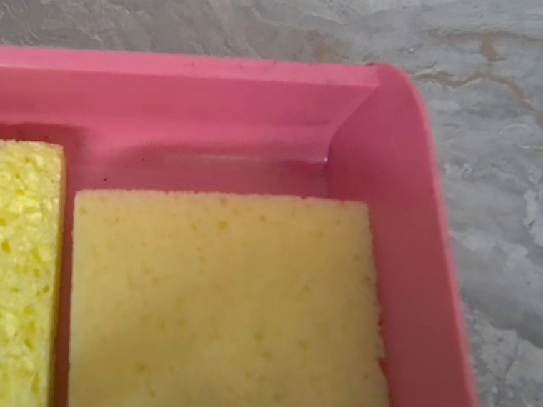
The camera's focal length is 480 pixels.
From the viewpoint of this photo, the point at [38, 280] is 10 cm away.
Between the point at [483, 267] and the point at [40, 11], the one that comes first in depth is the point at [483, 267].
Relative to the camera, the point at [163, 8] sits at a depth of 19 cm.
The 3D distance between the point at [38, 280] and the point at [483, 267] comes to 13 cm.
In camera coordinates, the point at [502, 381] has a depth of 16 cm.
The camera sees the point at [271, 383] at a depth of 10 cm.
The point at [168, 362] has a depth from the camera of 10 cm.
